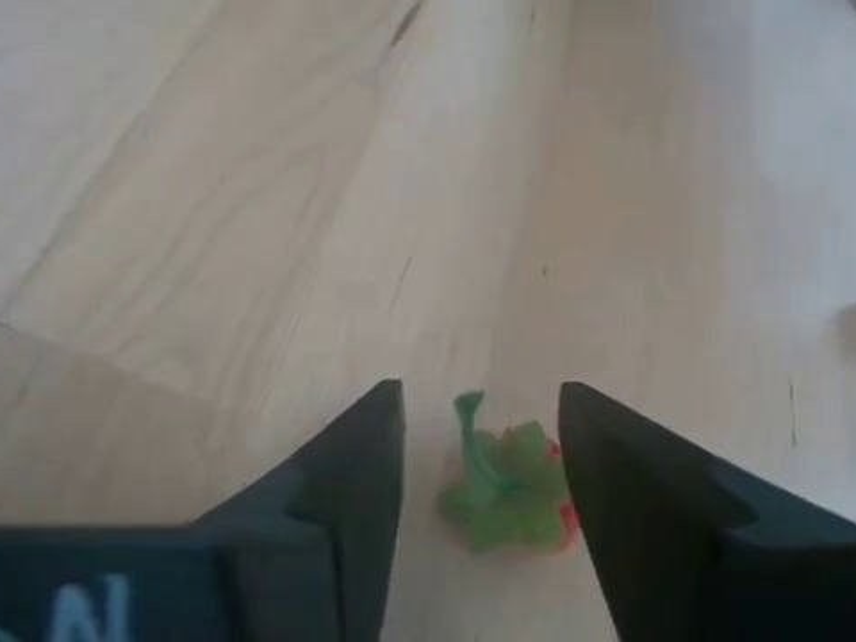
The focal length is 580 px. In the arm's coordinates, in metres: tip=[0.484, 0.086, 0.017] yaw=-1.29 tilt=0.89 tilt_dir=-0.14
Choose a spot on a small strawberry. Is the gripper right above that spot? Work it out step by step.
Small strawberry: at (505, 491)
Where the gripper would land: (445, 429)
Error right in the image ~ 0.011 m
Error up in the image ~ -0.012 m
Image right, in the arm's axes = (cos(yaw), sin(yaw)) = (cos(-1.29), sin(-1.29)) = (0.277, -0.961)
Image up, in the arm's axes = (-sin(yaw), cos(yaw)) = (0.961, 0.277)
Move = error right * image right + error up * image up = 0.011 * (0.277, -0.961) + (-0.012) * (0.961, 0.277) = (-0.008, -0.014) m
Goal = tip + move = (0.484, 0.086) + (-0.008, -0.014) = (0.476, 0.072) m
Length of the move = sqrt((-0.008)**2 + (-0.014)**2) = 0.016 m
Lined up (within 0.02 m)? 0.016 < 0.02, so yes
